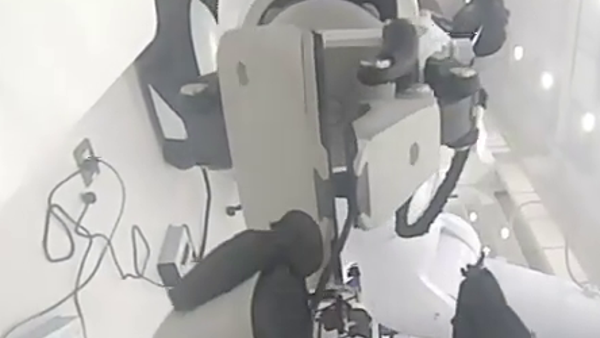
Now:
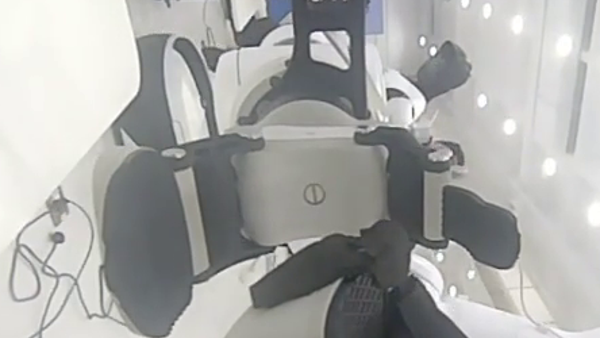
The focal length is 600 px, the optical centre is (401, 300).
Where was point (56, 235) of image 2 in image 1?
[87, 195]
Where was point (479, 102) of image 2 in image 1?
[515, 55]
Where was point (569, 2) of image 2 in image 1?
out of view
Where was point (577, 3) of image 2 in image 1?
out of view
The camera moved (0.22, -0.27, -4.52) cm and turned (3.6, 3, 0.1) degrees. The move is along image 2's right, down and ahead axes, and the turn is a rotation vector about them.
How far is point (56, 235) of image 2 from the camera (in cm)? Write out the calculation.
Match in image 1: (87, 195)
Lens distortion: small
With the camera's turn undone = (87, 195) rotated by (-3.6, -3, -0.1) degrees = (49, 232)
Shift in x = 49 - 56 = -7 px, too small to triangulate
Depth: about 186.4 cm
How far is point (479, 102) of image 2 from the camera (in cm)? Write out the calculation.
Match in image 1: (515, 55)
Lens distortion: small
With the camera's turn undone = (515, 55) rotated by (-3.6, -3, -0.1) degrees = (480, 100)
Shift in y = 100 - 102 = -2 px, too small to triangulate
Depth: about 674.3 cm
